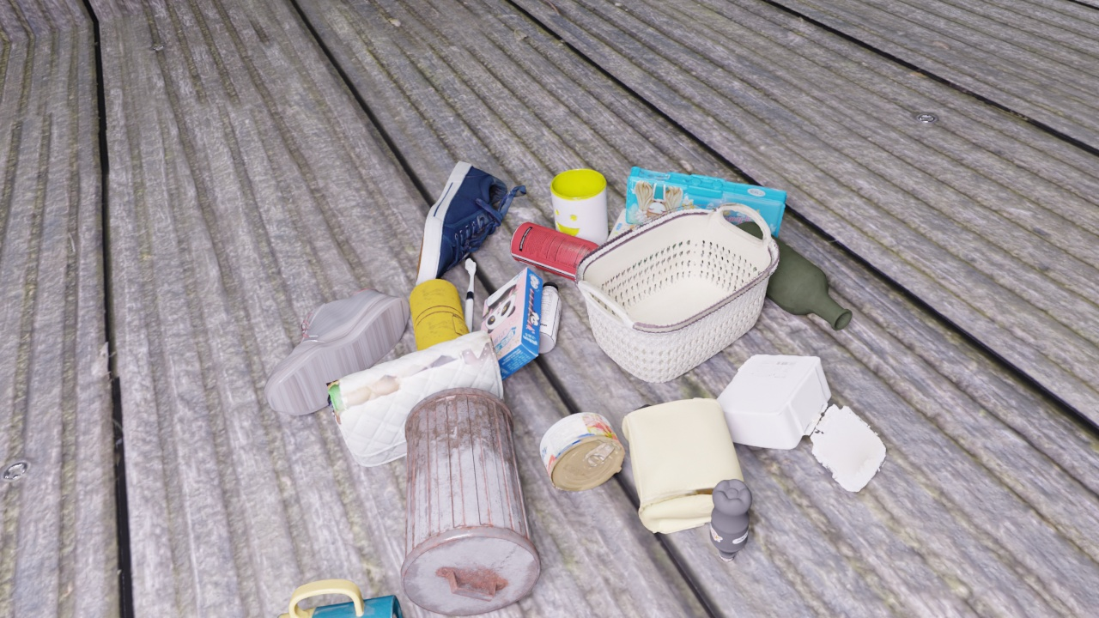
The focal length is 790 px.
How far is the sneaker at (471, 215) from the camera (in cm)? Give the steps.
Edge pixels: (484, 171), (418, 284)
True size across the line of sight: about 20.2 cm
Size in the image = sqrt((484 - 418)^2 + (284 - 171)^2) = 131 px
Depth = focal length * true size / size in the image = 790 * 20.2 / 131 = 121.8 cm
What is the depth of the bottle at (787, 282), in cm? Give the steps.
Edge pixels: (736, 225), (848, 324)
True size across the line of sight: about 19.9 cm
Size in the image = sqrt((848 - 736)^2 + (324 - 225)^2) = 149 px
Depth = focal length * true size / size in the image = 790 * 19.9 / 149 = 105.5 cm
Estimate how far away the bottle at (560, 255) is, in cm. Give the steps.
Edge pixels: (512, 236), (582, 260)
True size across the line of sight: about 10.7 cm
Size in the image = sqrt((582 - 512)^2 + (260 - 236)^2) = 74 px
Depth = focal length * true size / size in the image = 790 * 10.7 / 74 = 114.2 cm
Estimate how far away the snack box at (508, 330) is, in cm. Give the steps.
Edge pixels: (513, 277), (507, 378)
True size across the line of sight: about 13.2 cm
Size in the image = sqrt((513 - 507)^2 + (378 - 277)^2) = 101 px
Depth = focal length * true size / size in the image = 790 * 13.2 / 101 = 103.2 cm
